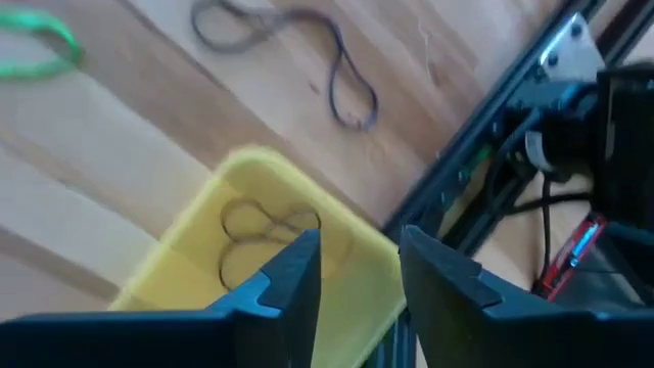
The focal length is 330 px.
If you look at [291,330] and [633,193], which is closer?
[291,330]

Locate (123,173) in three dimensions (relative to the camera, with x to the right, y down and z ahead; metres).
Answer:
(-0.118, -0.006, 0.185)

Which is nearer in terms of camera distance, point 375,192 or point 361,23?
point 361,23

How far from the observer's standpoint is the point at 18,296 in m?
0.179

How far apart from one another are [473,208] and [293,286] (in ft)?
0.788

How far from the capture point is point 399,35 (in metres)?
0.226

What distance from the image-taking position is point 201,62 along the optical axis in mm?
188

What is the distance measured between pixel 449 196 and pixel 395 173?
0.136ft

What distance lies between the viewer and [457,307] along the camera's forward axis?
67 mm

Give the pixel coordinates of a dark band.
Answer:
(257, 234)

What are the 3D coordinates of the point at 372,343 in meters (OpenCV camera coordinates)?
(0.022, 0.092, 0.189)

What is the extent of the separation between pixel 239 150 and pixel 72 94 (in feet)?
0.291

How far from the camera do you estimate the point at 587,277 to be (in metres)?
0.341

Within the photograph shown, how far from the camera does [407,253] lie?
0.094 m

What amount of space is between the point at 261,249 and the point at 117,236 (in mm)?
84

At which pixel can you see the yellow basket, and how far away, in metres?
(185, 276), 0.208 metres

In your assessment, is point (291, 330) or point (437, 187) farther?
point (437, 187)

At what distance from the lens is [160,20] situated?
17.7 cm

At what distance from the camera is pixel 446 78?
0.246m
